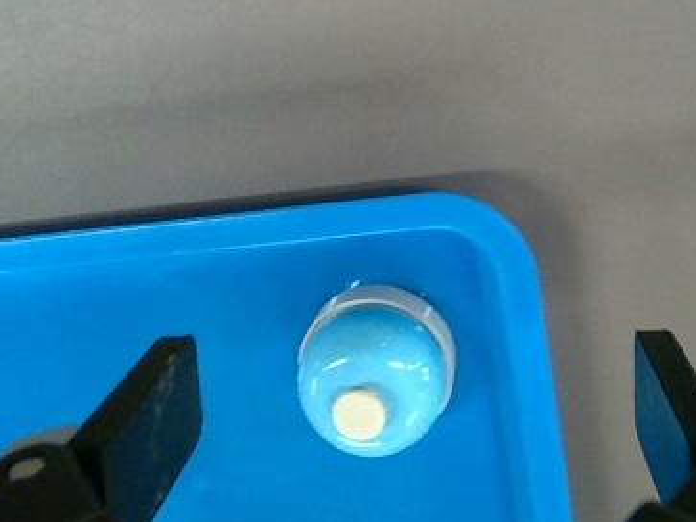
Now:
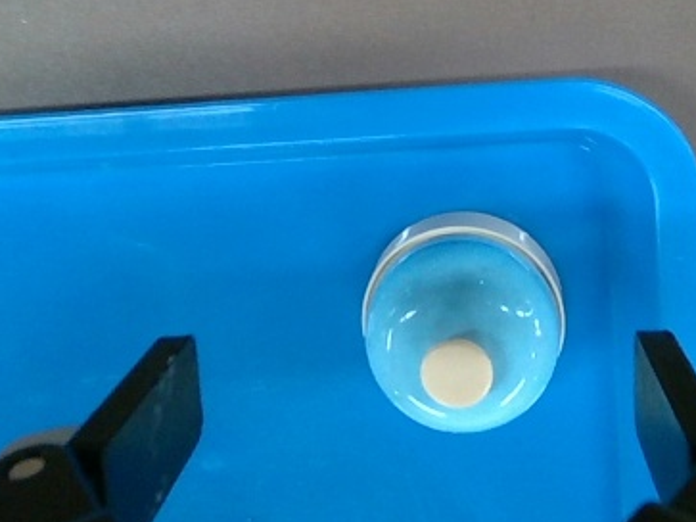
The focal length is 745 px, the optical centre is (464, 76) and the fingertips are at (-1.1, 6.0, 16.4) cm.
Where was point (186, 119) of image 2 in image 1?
[165, 230]
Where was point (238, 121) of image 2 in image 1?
[204, 230]
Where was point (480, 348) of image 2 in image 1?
[375, 394]
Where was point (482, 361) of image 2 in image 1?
[376, 404]
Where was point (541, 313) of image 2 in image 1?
[429, 366]
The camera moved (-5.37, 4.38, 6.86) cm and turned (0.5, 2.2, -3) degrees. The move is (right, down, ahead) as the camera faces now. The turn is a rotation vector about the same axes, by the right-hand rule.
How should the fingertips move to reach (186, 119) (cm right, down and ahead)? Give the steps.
Same point in image 1: (165, 230)
Lens distortion: small
Corrected for the turn = (165, 230) rotated by (-0.5, -2.2, 3) degrees = (123, 222)
Parallax in y = 222 − 119 = 103 px
Pixels from centre = 222 − 76 = 146 px
Depth = (focal length × move down − pixels from centre × move ahead) / parallax = (745 × 4.38 − 146 × 6.86) / 103 = (3263.1 − 1001.56) / 103 = 2261.54 / 103 = 22.0 cm
Right of the camera = (x − centre x) × depth / focal length = (186 − 464) × 22.0 / 745 = -8.2 cm
Down from the camera = (y − centre y) × depth / focal length = (119 − 76) × 22.0 / 745 = 1.3 cm
Offset = (right, down, depth) − fingertips = (-8.2, 1.3, 22.0) − (-1.1, 6.0, 16.4) = (-7.1, -4.7, 5.6) cm
Would closing now pinch that exact spot? no
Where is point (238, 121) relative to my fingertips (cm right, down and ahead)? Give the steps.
Same point in image 1: (204, 230)
Lens distortion: small
Corrected for the turn = (204, 230) rotated by (-0.5, -2.2, 3) degrees = (163, 224)
Parallax in y = 224 − 121 = 103 px
Pixels from centre = 224 − 76 = 148 px
Depth = (focal length × move down − pixels from centre × move ahead) / parallax = (745 × 4.38 − 148 × 6.86) / 103 = (3263.1 − 1015.28) / 103 = 2247.82 / 103 = 21.8 cm
Right of the camera = (x − centre x) × depth / focal length = (238 − 464) × 21.8 / 745 = -6.6 cm
Down from the camera = (y − centre y) × depth / focal length = (121 − 76) × 21.8 / 745 = 1.3 cm
Offset = (right, down, depth) − fingertips = (-6.6, 1.3, 21.8) − (-1.1, 6.0, 16.4) = (-5.5, -4.7, 5.4) cm
Would closing now pinch that exact spot? no
